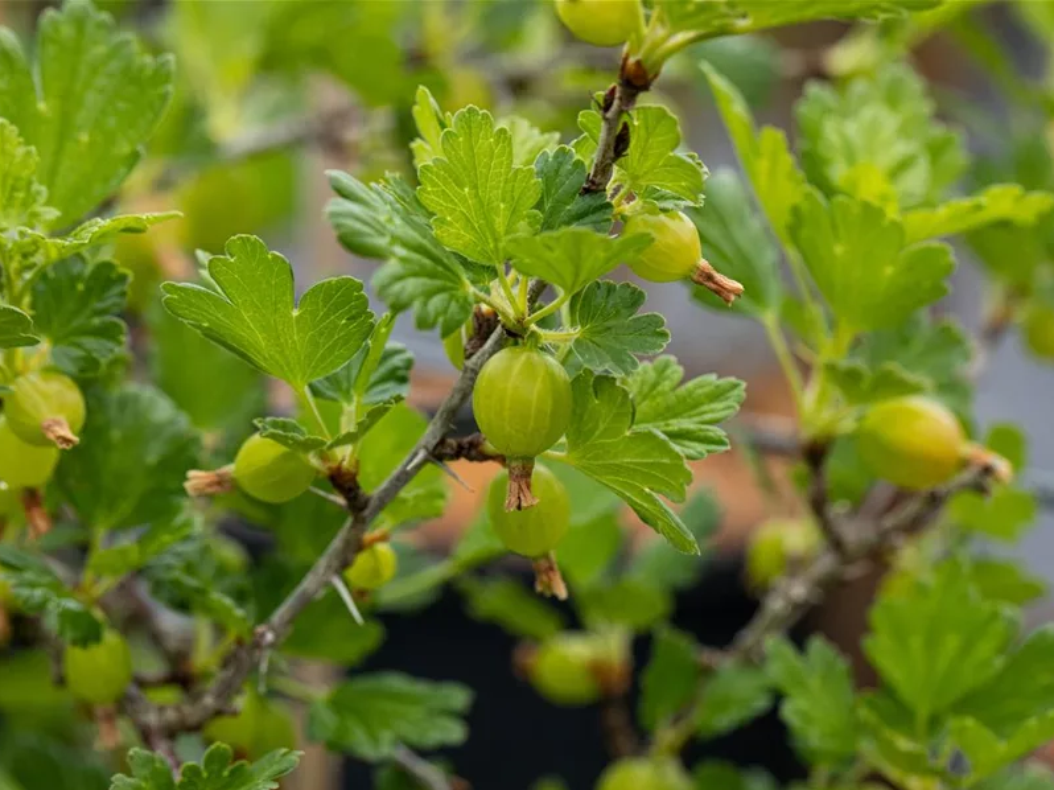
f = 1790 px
Measured from the camera, the unripe gooseberry @ (x=676, y=254) is 0.243 metres away.
The width of the ripening gooseberry @ (x=522, y=412) is 0.013 metres.
The green lobed leaf @ (x=274, y=315) lies at a distance from the ripening gooseberry @ (x=522, y=412) of about 0.039 metres.
End to end, the green lobed leaf @ (x=274, y=315) spans about 0.029 metres.
To grasp the unripe gooseberry @ (x=676, y=254), the gripper must open about 0.009 metres.
The longest measurement of the unripe gooseberry @ (x=676, y=254) is around 0.018 metres.
The longest visible dimension of the ripening gooseberry @ (x=522, y=412) is 0.021 metres.
